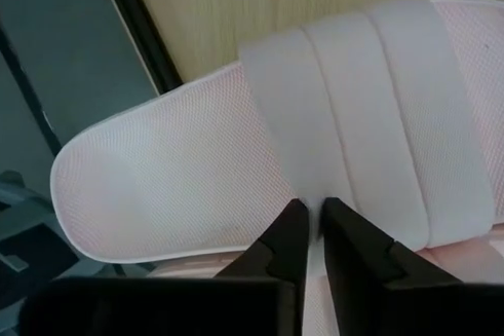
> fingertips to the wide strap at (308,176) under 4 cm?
yes
